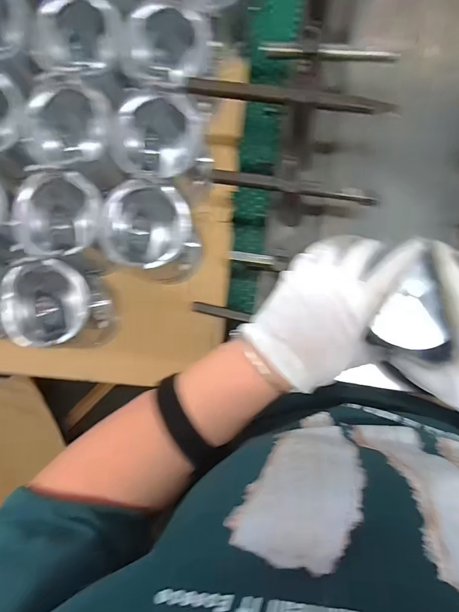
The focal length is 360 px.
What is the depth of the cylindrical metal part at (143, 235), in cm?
38.1
